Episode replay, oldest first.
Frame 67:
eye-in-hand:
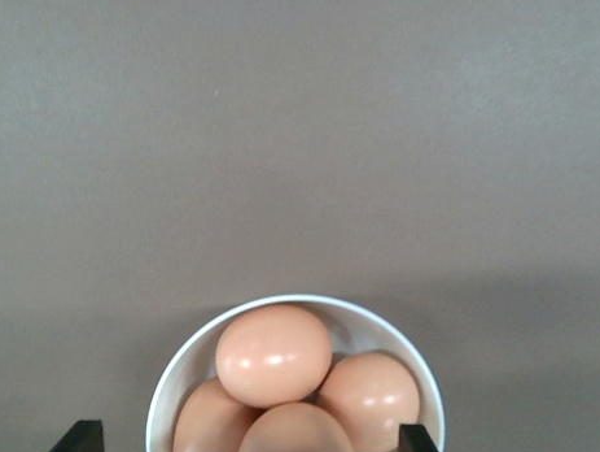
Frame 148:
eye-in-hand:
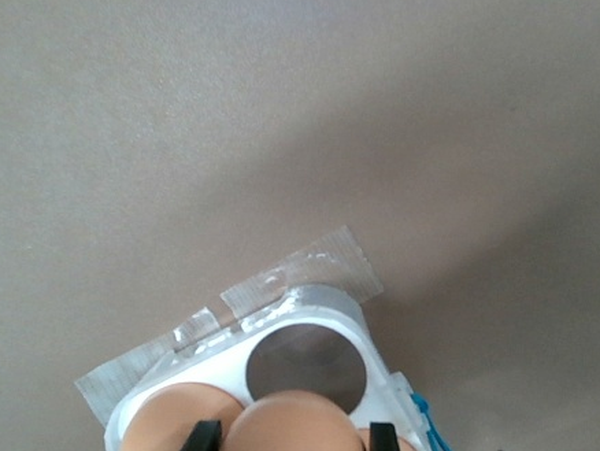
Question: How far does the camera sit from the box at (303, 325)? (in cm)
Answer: 19.0 cm, roughly.

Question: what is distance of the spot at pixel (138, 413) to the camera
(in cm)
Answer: Roughly 17.1 cm.

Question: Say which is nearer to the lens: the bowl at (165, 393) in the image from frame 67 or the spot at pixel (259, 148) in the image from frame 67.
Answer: It's the bowl at (165, 393) in the image from frame 67.

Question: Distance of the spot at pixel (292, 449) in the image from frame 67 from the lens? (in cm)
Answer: Maybe 16.4 cm.

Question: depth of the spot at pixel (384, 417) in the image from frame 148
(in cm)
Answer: Maybe 17.8 cm.

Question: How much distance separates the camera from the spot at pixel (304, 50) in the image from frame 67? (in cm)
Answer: Maybe 22.5 cm.

